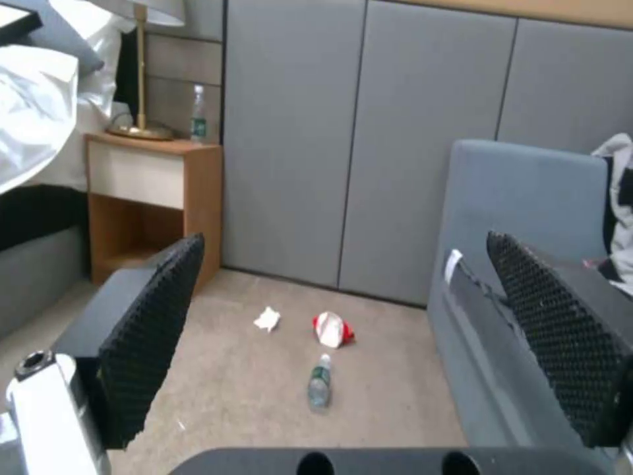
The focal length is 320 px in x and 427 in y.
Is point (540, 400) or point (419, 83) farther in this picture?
point (419, 83)

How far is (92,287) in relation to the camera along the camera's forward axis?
117.3 cm

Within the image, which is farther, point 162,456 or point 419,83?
point 419,83

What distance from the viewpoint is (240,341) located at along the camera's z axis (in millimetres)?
1025

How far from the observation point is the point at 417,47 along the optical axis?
116.4 centimetres

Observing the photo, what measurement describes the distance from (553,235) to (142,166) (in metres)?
1.414

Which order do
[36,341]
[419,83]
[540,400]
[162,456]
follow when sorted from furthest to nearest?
[419,83]
[36,341]
[162,456]
[540,400]

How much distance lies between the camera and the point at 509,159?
3.601 ft

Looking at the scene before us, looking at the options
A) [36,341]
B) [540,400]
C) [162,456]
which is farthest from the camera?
[36,341]

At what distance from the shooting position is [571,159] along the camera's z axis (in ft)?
3.483

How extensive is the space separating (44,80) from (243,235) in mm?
769

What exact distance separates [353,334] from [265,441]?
48.3 cm

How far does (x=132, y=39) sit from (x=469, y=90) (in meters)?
1.296

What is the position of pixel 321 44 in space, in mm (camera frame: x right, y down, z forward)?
(17, -549, 1220)

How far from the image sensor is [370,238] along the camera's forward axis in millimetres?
1347

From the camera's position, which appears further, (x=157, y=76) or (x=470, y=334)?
(x=157, y=76)

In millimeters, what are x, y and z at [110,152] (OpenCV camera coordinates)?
(-708, -218, 1098)

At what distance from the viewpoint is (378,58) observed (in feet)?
3.920

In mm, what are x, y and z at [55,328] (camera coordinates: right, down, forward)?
(-785, 204, 961)

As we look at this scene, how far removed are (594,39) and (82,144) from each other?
1733 millimetres

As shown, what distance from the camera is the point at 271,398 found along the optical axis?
2.703ft

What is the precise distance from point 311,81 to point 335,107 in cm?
12.1

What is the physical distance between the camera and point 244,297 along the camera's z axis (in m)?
1.266
